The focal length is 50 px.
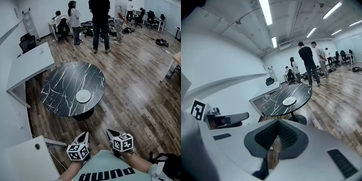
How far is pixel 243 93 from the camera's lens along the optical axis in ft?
4.925

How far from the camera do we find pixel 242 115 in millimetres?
158

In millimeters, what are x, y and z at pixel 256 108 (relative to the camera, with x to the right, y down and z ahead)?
(-513, 571, 1705)

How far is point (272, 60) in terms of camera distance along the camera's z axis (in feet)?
15.124

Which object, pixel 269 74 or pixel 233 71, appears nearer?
pixel 233 71

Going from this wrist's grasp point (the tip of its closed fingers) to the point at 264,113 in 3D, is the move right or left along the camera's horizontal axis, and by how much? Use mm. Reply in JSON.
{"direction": "left", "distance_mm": 97}

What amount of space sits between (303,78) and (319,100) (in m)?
2.754

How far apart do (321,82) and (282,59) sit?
3760 millimetres

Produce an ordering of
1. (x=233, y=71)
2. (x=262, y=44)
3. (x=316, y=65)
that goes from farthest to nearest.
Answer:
(x=316, y=65) → (x=262, y=44) → (x=233, y=71)

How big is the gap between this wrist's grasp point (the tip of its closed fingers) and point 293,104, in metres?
0.440

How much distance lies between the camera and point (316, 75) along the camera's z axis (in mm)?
1564

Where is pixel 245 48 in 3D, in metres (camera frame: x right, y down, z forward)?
(-1.478, -2.329, 2.452)

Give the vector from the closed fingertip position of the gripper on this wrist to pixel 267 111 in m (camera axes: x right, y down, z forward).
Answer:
(-0.062, 0.192, 0.507)

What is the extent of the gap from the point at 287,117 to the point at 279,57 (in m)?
4.881

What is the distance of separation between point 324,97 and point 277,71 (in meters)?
4.315

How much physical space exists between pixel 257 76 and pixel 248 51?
173.2 cm

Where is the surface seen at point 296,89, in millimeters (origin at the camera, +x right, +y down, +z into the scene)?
(372, -9, 735)

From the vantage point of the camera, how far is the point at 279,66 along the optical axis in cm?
462.0

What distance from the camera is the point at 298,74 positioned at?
2642mm

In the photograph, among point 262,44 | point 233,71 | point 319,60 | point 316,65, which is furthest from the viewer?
point 316,65

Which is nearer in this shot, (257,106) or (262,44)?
(257,106)

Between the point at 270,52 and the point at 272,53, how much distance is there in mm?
188

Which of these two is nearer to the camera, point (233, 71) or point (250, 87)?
point (233, 71)

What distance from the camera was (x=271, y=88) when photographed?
155.6cm

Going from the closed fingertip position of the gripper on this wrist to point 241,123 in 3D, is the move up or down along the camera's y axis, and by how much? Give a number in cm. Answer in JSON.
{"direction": "down", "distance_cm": 5.9}

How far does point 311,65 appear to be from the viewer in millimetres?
1532

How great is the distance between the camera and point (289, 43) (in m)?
3.399
